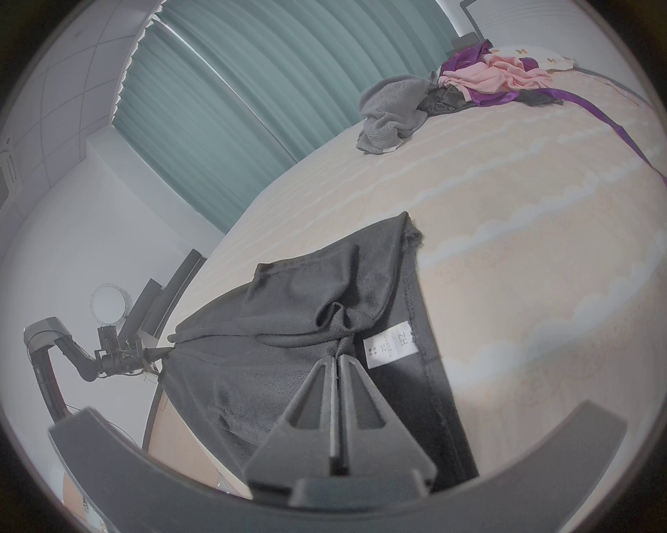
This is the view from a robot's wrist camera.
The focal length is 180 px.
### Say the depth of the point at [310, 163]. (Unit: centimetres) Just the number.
74.7

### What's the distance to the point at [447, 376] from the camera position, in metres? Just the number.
0.070

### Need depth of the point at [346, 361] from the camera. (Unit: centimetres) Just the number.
8.6

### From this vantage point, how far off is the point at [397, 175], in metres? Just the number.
0.213

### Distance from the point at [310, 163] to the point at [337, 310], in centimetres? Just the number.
81.0

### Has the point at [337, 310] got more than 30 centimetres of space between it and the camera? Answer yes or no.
no

